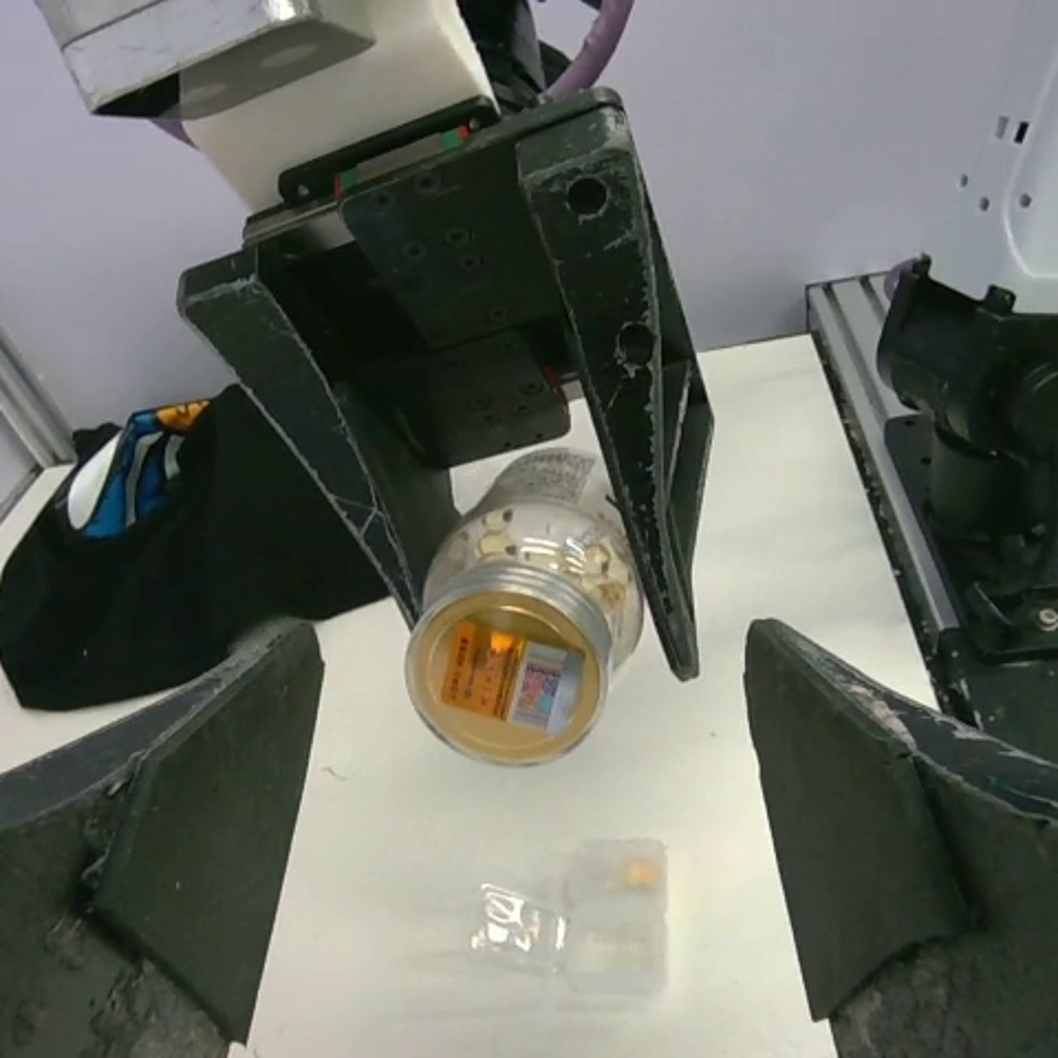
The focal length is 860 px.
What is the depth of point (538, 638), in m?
0.161
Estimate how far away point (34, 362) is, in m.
0.804
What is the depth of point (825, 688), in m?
0.108
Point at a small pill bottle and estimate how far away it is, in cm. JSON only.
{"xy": [525, 629], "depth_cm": 16.0}
